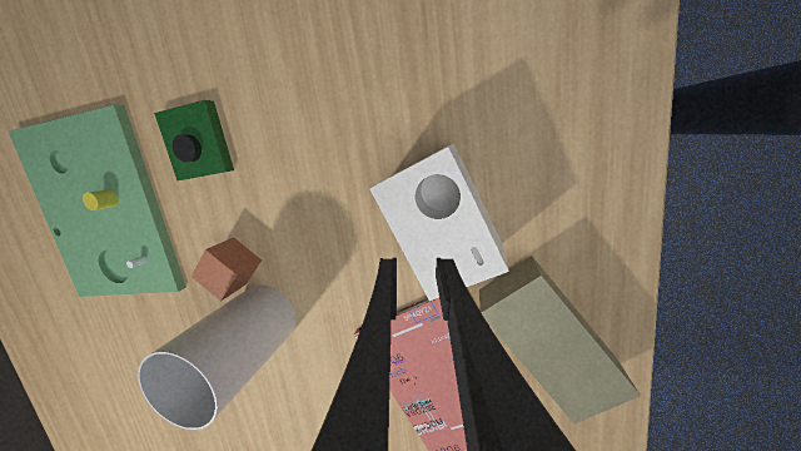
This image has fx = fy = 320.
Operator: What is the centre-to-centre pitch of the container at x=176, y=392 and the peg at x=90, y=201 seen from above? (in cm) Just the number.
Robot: 21.7
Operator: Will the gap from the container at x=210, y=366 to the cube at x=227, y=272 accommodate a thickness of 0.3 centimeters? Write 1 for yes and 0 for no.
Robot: 1
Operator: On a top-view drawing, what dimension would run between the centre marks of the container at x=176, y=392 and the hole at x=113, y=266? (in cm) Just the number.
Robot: 20.2
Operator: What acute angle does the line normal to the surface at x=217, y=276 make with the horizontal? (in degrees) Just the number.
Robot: 90
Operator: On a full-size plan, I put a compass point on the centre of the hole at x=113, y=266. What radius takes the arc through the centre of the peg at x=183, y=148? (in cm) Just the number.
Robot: 20.1
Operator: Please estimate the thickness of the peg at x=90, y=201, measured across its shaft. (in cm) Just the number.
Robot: 2.0
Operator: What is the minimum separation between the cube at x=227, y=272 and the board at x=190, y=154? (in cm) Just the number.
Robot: 6.9
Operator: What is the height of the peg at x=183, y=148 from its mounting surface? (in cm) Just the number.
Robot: 0.8
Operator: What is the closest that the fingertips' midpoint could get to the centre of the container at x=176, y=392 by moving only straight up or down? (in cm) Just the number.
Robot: 23.9
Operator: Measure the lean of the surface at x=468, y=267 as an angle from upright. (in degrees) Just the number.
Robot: 89
